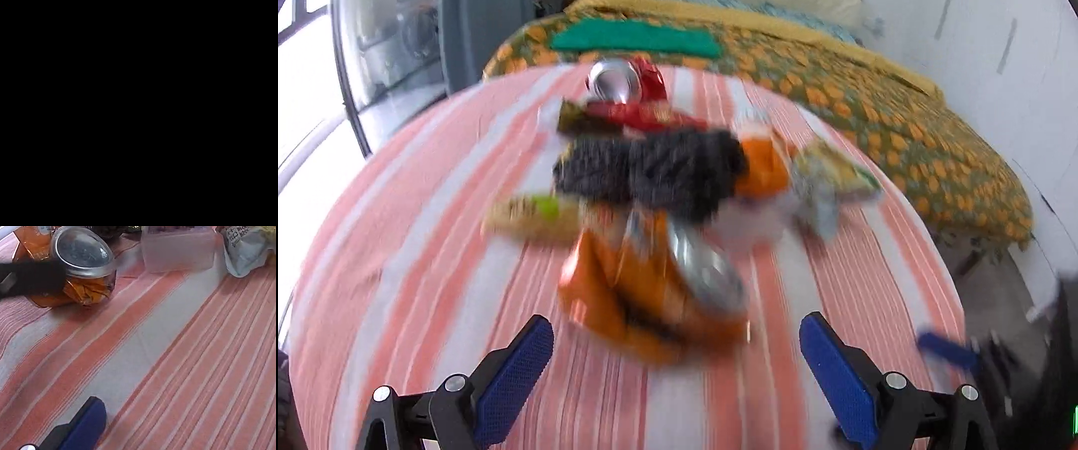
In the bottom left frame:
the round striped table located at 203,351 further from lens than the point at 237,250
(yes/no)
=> No
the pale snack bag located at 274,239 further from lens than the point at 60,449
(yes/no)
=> Yes
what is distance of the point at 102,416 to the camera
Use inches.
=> Around 4.4 inches
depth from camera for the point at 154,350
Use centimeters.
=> Around 13.9 centimeters
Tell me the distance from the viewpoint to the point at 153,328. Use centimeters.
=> Around 15.2 centimeters
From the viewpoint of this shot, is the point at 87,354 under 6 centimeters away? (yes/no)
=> No
